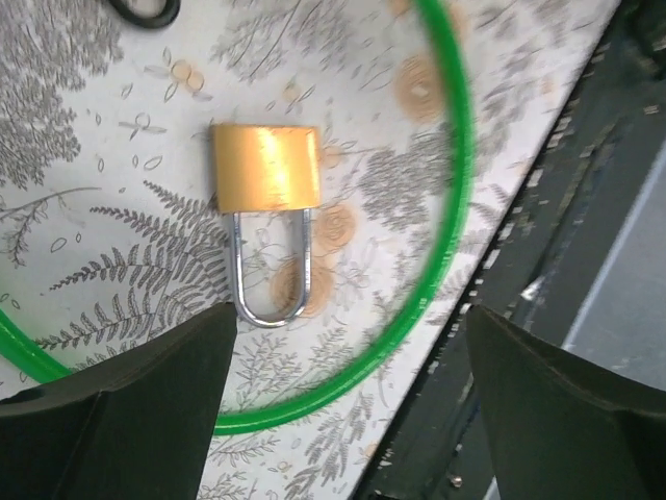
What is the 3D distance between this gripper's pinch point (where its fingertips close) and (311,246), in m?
0.129

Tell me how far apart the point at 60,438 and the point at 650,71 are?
1.514 feet

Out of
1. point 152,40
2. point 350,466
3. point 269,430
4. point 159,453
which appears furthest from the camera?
point 350,466

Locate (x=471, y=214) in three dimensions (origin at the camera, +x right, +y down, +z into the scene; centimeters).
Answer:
(10.0, -2.6, 31.7)

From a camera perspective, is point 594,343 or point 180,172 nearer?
point 180,172

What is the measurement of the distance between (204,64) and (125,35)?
0.121 feet

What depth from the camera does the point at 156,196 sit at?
0.776ft

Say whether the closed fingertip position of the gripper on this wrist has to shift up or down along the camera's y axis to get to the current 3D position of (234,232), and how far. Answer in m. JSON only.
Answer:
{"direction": "up", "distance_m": 0.030}

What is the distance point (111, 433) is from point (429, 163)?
0.848ft

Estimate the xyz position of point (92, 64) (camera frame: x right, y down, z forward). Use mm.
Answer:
(-113, -87, 216)

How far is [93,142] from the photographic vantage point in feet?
0.727

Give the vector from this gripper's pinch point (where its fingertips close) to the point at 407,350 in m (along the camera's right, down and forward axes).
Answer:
(0.047, 0.051, 0.167)

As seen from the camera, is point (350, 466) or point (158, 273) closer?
point (158, 273)

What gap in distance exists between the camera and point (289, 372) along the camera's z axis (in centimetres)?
28.4

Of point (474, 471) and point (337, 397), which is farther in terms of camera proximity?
point (474, 471)

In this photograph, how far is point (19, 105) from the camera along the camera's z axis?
208 millimetres

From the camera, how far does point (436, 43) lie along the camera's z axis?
0.918 feet

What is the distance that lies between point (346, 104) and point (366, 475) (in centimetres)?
25.8

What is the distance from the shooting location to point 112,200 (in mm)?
229

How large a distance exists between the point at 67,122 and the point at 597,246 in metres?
0.391

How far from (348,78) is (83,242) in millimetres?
168

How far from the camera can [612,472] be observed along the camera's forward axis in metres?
0.062

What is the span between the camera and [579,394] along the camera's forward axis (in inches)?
2.89

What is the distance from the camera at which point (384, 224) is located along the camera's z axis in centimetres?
29.2

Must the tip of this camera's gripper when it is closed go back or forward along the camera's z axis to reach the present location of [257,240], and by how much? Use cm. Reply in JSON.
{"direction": "forward", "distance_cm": 11.2}

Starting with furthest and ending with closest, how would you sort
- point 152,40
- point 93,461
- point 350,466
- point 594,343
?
1. point 594,343
2. point 350,466
3. point 152,40
4. point 93,461

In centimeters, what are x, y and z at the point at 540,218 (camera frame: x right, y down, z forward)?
(16.3, -2.5, 34.3)
